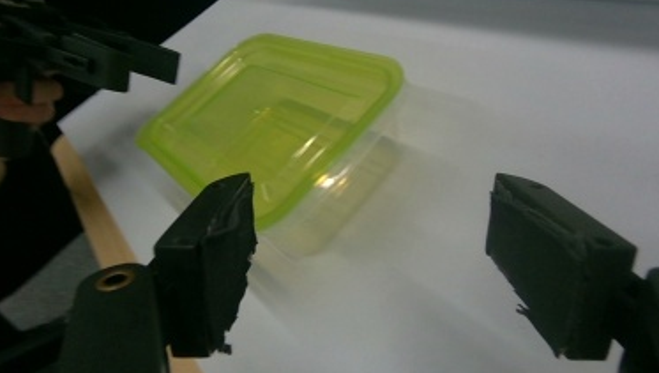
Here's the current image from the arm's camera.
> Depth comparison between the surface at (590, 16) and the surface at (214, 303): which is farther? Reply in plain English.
In this photo, of the surface at (590, 16) and the surface at (214, 303), the more distant one is the surface at (590, 16).
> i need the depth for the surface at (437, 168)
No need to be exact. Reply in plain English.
From where the picture was taken, the surface at (437, 168) is about 200 mm away.
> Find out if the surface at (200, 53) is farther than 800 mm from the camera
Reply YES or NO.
NO
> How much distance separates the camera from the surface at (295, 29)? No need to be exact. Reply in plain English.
The picture puts the surface at (295, 29) at a depth of 349 mm.
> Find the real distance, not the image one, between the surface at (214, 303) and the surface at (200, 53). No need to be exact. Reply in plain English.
The real-world distance between the surface at (214, 303) and the surface at (200, 53) is approximately 370 mm.
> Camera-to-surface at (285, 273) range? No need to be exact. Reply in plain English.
Measured from the camera, the surface at (285, 273) is 198 mm away.
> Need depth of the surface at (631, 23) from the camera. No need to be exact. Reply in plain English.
The surface at (631, 23) lies at roughly 208 mm from the camera.
